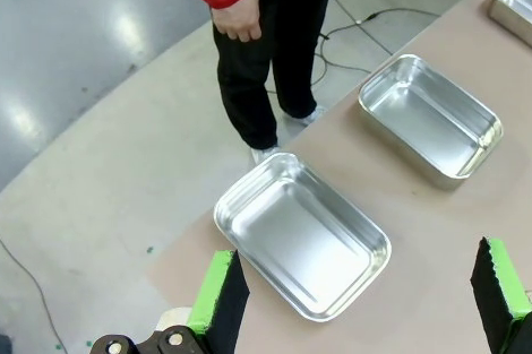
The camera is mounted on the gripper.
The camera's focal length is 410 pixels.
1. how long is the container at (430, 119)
190 millimeters
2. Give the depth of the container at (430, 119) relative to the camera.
588 millimeters
